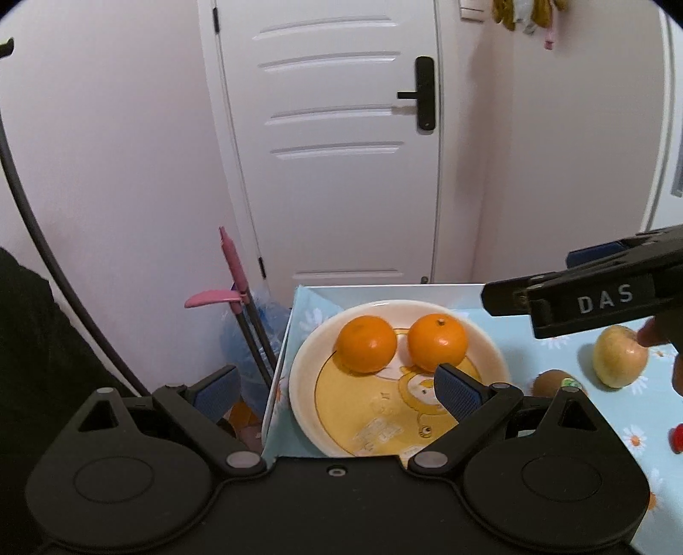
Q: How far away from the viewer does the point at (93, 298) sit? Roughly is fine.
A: 53 centimetres
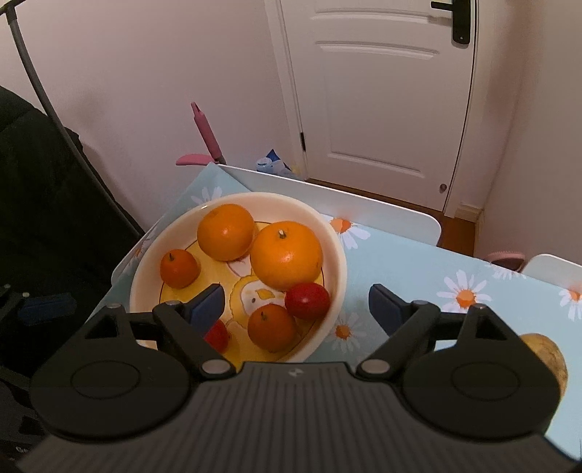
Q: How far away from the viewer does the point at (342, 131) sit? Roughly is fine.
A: 123 centimetres
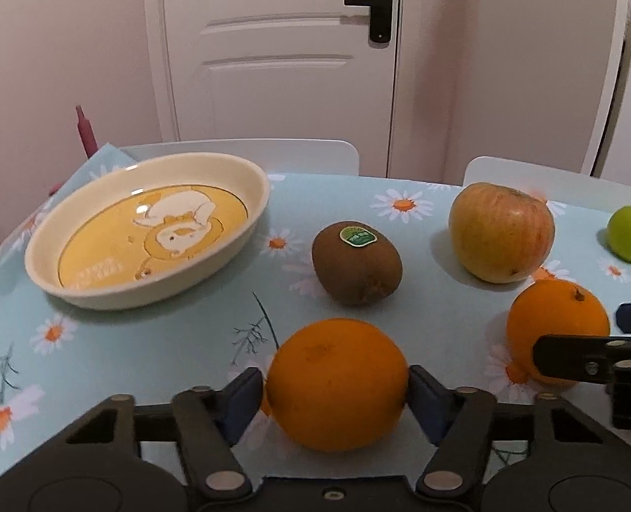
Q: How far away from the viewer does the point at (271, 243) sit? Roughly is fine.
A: 28 centimetres
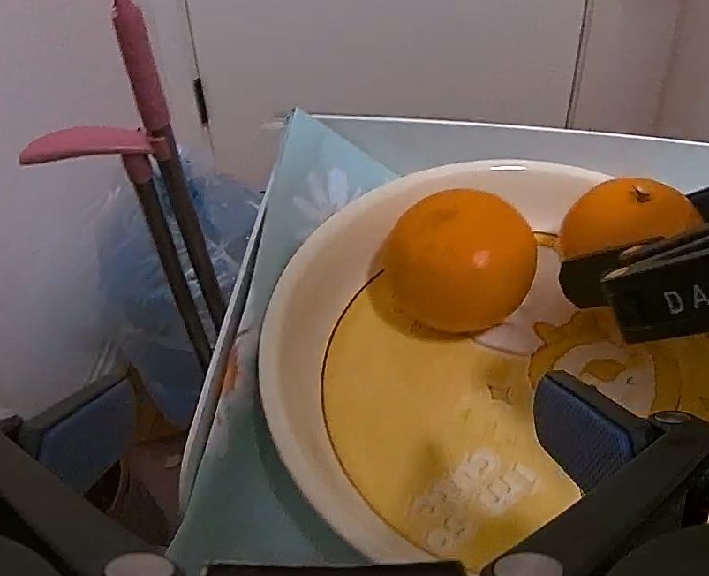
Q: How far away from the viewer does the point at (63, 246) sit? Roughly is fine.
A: 96 centimetres
